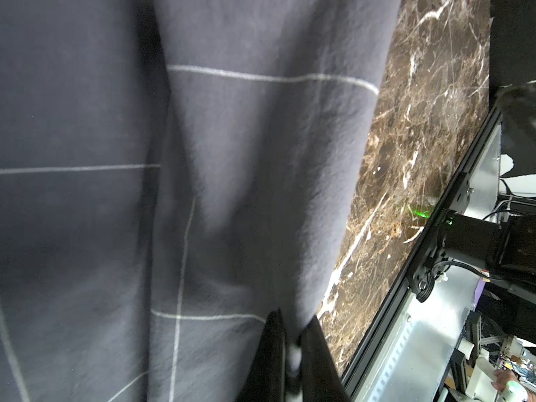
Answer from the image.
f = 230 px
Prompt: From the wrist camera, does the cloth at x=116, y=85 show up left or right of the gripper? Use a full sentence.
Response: Relative to my fingers, the cloth at x=116, y=85 is on my left.

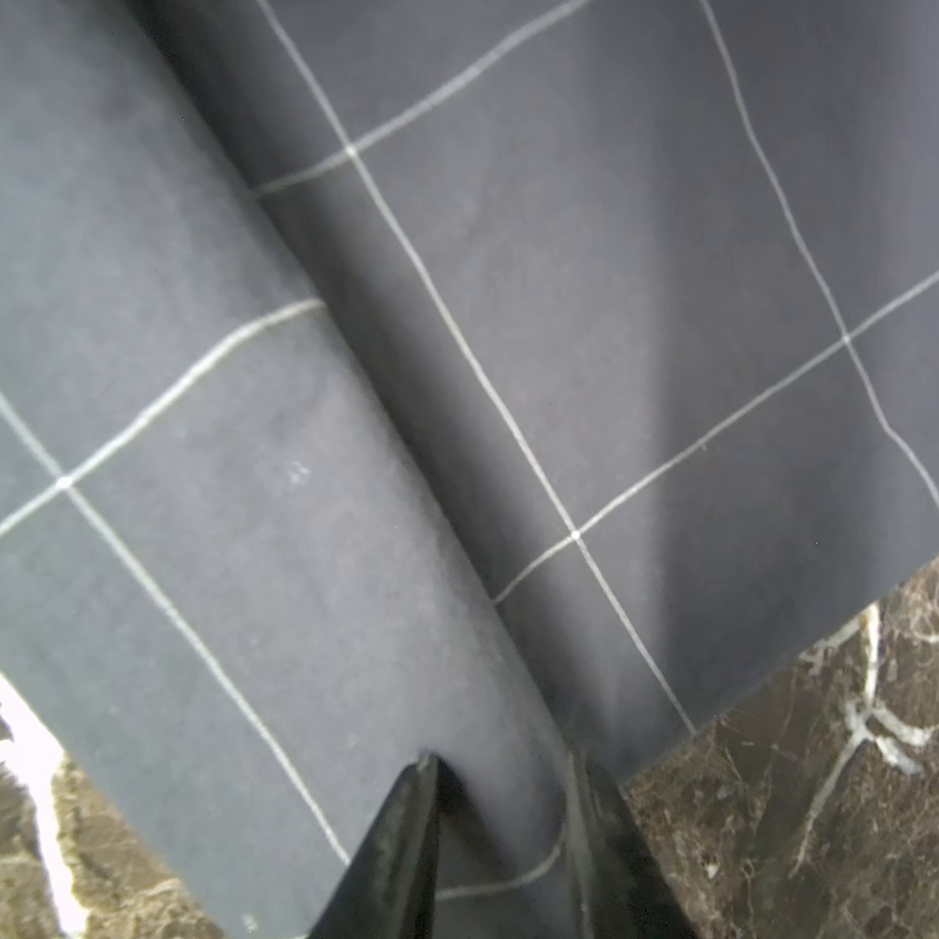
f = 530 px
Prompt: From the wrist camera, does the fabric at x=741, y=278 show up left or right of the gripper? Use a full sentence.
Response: Relative to my fingers, the fabric at x=741, y=278 is on my right.

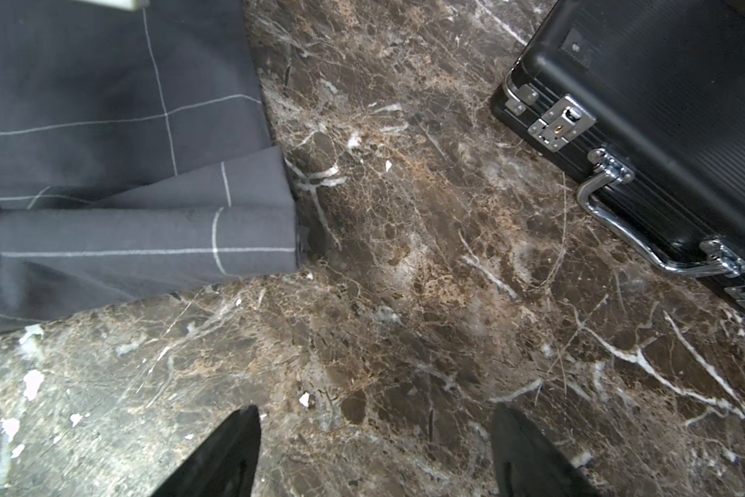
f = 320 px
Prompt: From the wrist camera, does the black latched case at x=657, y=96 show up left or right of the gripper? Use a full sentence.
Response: Relative to my fingers, the black latched case at x=657, y=96 is on my right.

